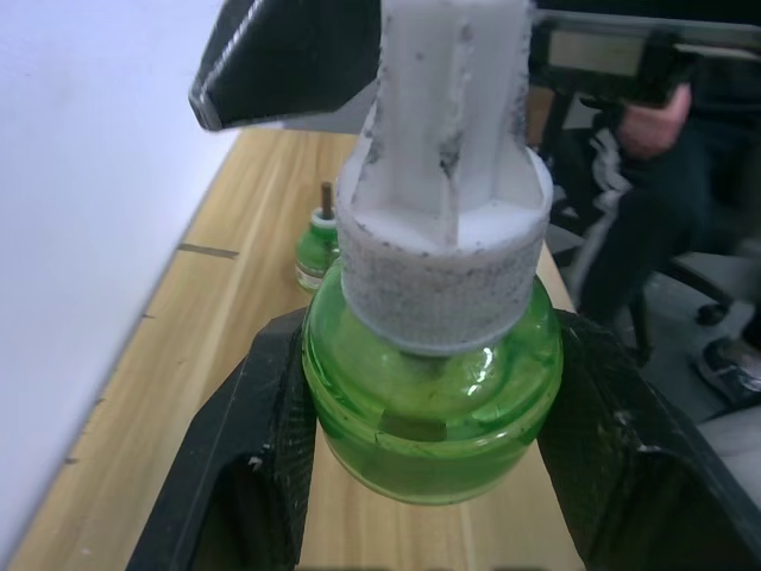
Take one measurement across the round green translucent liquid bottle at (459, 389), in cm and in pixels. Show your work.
True span: about 3.6 cm
Edges: (306, 375), (554, 399)
Span in the image = sqrt((554 - 306)^2 + (399 - 375)^2) = 249 px
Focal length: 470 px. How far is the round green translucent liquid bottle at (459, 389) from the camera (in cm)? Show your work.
Distance from the camera = focal length * true span / span in the image = 470 * 3.6 / 249 = 6.8 cm
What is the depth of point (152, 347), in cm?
28.0
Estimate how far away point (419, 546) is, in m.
0.216
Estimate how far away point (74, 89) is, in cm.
21.4
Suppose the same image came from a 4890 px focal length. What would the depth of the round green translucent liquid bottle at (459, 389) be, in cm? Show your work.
Distance from the camera = focal length * true span / span in the image = 4890 * 3.6 / 249 = 70.7 cm
